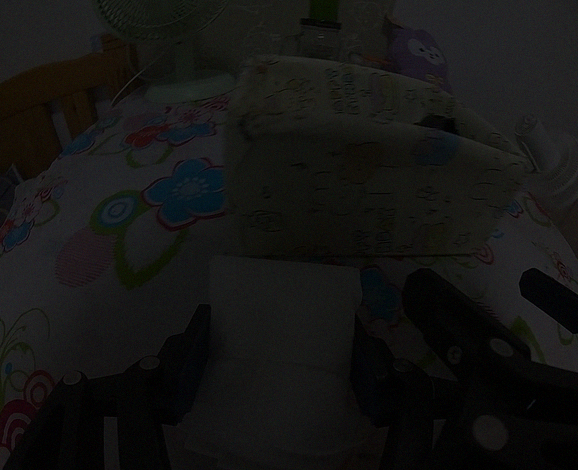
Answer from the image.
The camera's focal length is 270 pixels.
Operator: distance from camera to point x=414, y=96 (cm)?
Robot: 23.4 centimeters
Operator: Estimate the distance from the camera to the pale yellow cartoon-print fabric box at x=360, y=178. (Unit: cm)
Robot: 13.0 centimeters
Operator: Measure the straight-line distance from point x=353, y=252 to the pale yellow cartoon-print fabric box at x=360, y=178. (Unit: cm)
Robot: 6.0 centimeters
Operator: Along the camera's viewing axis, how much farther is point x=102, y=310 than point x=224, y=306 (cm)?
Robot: 3.1 centimeters
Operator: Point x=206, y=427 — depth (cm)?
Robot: 7.7 centimeters
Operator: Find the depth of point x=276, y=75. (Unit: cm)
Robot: 21.9 centimeters
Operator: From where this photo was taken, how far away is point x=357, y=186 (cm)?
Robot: 13.3 centimeters
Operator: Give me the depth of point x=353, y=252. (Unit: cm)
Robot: 17.5 centimeters
